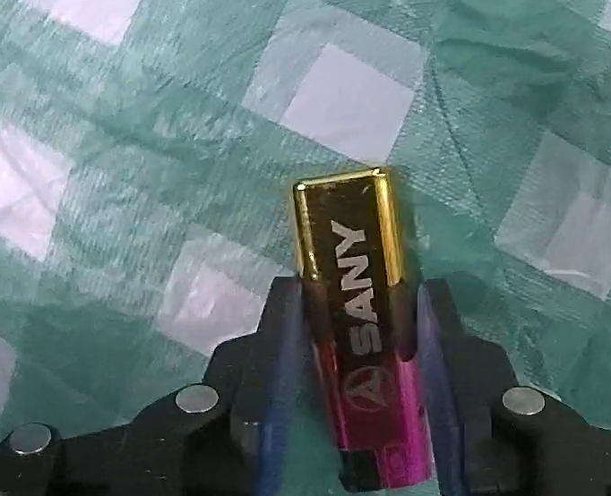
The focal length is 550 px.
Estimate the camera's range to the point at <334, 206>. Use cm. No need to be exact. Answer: 11cm
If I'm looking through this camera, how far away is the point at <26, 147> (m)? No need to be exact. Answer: 0.12m
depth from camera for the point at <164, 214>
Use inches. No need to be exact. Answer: 5in
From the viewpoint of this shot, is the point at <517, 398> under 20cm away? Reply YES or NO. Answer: YES
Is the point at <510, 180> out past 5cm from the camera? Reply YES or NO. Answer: YES
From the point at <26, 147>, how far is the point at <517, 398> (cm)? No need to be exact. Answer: 12cm
